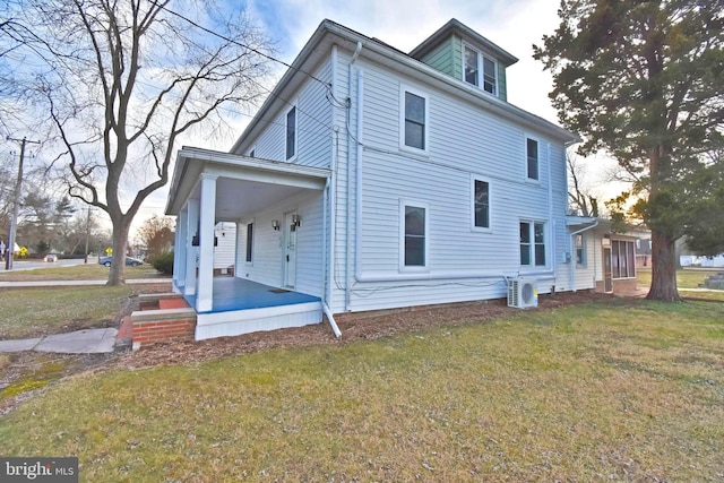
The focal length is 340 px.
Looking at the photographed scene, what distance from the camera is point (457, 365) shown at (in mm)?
4312

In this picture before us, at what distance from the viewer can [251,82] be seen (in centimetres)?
1457

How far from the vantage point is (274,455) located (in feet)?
7.82

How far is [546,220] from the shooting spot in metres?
10.5

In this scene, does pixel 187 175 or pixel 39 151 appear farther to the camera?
pixel 39 151

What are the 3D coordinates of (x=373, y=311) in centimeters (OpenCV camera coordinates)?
(24, 140, 670)

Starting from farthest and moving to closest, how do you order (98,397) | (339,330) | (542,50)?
(542,50) > (339,330) > (98,397)

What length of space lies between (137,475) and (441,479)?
1.94 metres

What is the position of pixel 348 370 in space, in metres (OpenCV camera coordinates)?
(-0.16, 1.58, 4.11)

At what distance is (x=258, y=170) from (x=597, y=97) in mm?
10856

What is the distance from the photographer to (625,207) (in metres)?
10.1

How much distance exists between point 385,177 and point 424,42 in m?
5.44

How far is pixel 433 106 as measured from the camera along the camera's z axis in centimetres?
790

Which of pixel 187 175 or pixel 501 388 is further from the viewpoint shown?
pixel 187 175

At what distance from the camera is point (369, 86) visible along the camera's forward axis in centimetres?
682

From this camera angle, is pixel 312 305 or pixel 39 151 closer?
pixel 312 305

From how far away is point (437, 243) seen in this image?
25.3ft

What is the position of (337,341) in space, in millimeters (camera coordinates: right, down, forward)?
(-392, 1606, 5406)

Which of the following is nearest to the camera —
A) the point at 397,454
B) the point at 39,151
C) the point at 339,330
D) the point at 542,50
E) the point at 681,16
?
the point at 397,454

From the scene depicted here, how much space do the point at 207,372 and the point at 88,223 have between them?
51329 mm

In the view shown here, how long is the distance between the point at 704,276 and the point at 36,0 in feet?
132

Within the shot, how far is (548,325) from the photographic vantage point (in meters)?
6.84

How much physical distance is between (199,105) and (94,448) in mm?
15864
